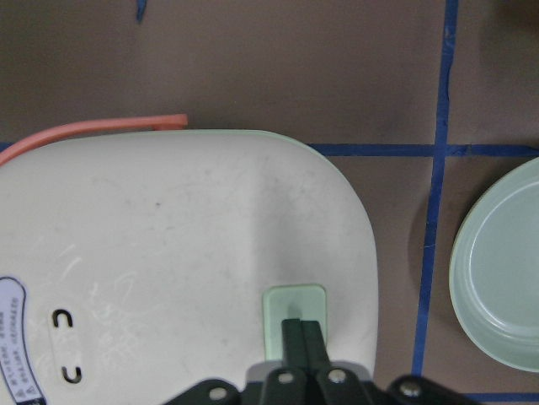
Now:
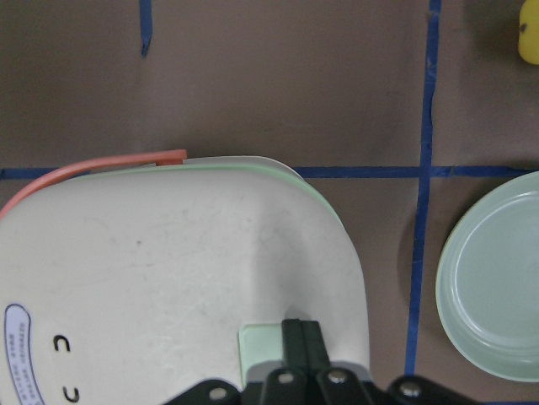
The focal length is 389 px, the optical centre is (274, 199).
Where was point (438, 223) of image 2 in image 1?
[452, 205]
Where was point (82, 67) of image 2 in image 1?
[72, 32]
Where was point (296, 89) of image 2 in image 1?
[304, 59]
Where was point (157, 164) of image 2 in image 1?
[155, 129]
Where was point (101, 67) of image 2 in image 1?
[93, 31]
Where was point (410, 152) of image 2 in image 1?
[425, 129]
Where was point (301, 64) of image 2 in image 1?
[310, 32]
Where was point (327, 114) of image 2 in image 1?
[337, 86]
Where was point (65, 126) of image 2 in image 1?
[53, 96]
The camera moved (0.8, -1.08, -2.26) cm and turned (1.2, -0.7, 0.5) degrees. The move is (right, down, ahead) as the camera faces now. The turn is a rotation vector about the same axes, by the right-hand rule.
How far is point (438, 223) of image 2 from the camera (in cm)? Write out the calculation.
In image 1: (452, 205)
Lens distortion: small
With the camera's turn undone = (452, 205) rotated by (-1.2, 0.7, -0.5) degrees = (458, 212)
Shift in x = 458 - 438 = 20 px
Pixels from centre = 458 - 274 = 184 px
Depth = (focal length × move right - pixels from centre × move ahead) / shift = (389 × 0.8 - 184 × (-2.26)) / 20 = (311.2 - (-415.84)) / 20 = 727.04 / 20 = 36.4 cm
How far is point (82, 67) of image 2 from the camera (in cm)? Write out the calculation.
In image 1: (72, 32)
Lens distortion: small
With the camera's turn undone = (72, 32) rotated by (-1.2, 0.7, -0.5) degrees = (78, 44)
Shift in y = 44 - 67 = -23 px
Pixels from centre = 44 - 199 = -155 px
Depth = (focal length × move down - pixels from centre × move ahead) / shift = (389 × (-1.08) - (-155) × (-2.26)) / (-23) = (-420.12 - 350.3) / (-23) = -770.42 / (-23) = 33.5 cm
